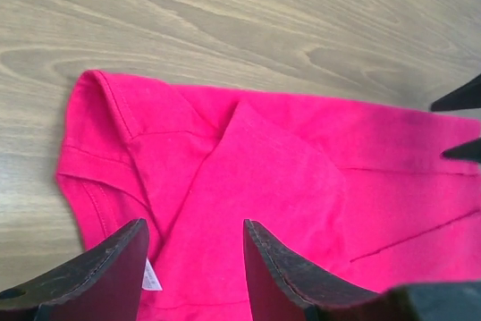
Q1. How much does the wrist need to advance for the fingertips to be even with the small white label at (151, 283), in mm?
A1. 17 millimetres

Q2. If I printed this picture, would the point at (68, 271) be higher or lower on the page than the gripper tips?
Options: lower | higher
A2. lower

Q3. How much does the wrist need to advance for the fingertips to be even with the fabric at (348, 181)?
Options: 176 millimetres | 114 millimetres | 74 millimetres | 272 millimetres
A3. 176 millimetres

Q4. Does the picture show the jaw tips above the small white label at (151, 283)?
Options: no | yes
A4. yes

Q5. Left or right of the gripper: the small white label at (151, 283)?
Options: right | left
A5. left

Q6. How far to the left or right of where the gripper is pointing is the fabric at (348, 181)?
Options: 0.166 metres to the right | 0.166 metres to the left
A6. 0.166 metres to the right

